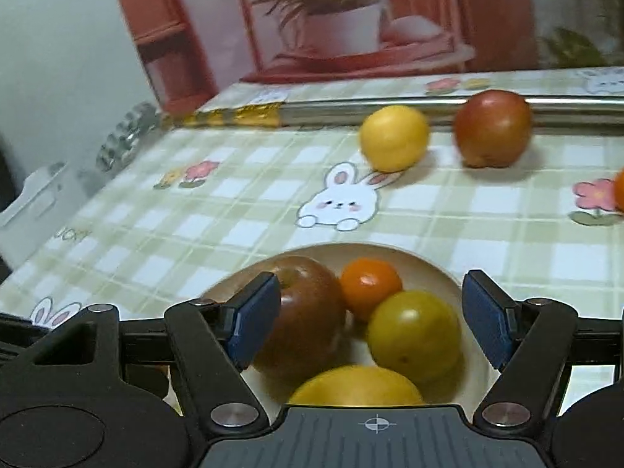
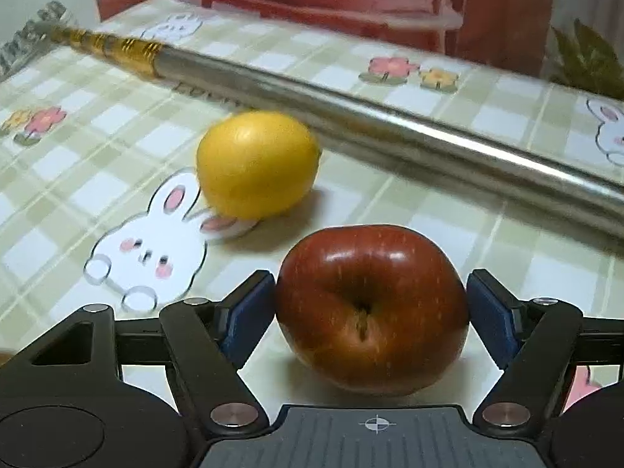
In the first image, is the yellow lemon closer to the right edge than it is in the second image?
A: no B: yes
B
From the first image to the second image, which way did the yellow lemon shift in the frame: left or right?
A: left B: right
A
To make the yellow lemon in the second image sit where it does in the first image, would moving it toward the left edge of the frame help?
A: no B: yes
A
